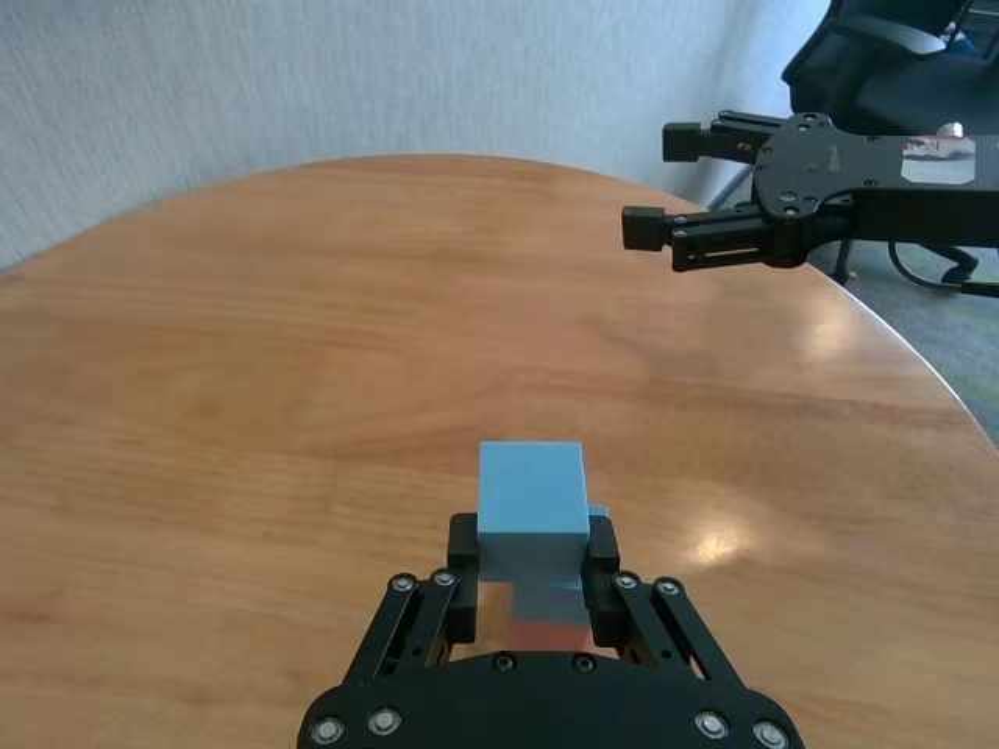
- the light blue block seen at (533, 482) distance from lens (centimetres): 17.3
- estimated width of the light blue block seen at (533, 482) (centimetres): 2.9
